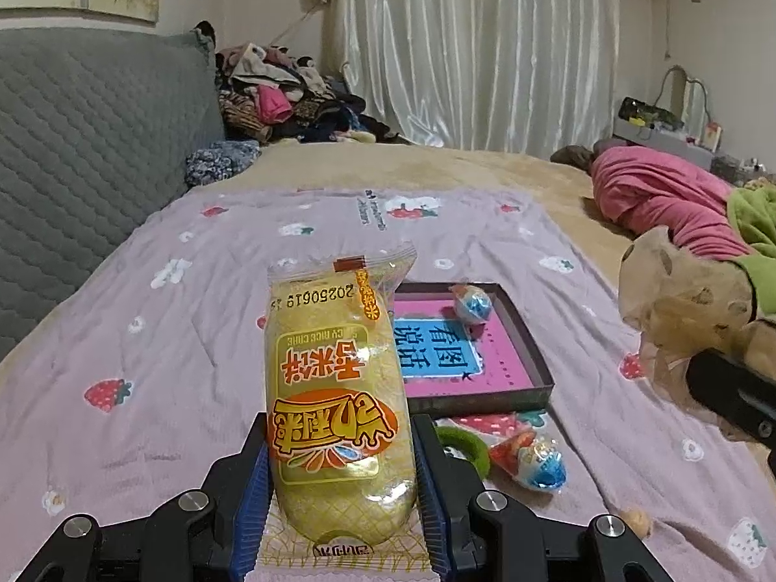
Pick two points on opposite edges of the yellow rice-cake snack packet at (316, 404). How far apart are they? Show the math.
Physical size ≈ 3.8 cm
Endpoints: (267, 405), (406, 404)
Size in the image = √((406 - 267)² + (405 - 404)²) = 139 px
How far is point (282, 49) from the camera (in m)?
2.201
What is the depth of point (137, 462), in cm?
35.4
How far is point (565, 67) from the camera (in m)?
2.224
